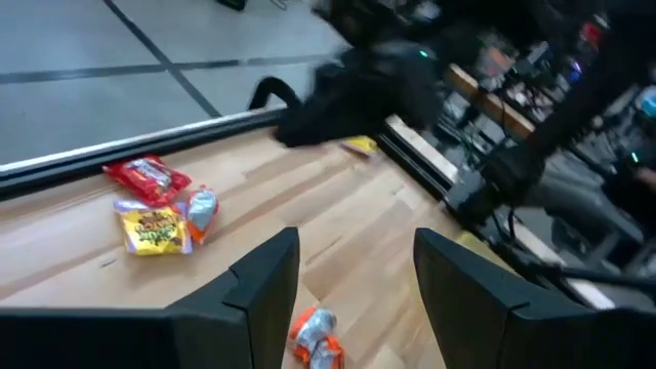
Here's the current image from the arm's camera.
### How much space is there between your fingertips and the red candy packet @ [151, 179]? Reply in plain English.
Distance from the claw tips to the red candy packet @ [151, 179] is estimated at 13.8 inches.

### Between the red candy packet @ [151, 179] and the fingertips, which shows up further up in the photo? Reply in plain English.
The red candy packet @ [151, 179] is further up in the photo.

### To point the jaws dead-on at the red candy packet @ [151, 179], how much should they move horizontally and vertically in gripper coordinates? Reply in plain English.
Aligning the claw with the red candy packet @ [151, 179] in gripper coordinates takes 8.6 inches to the left and 2.6 inches down.

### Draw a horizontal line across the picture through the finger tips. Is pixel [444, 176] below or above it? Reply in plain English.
In the picture, pixel [444, 176] is above the finger tips.

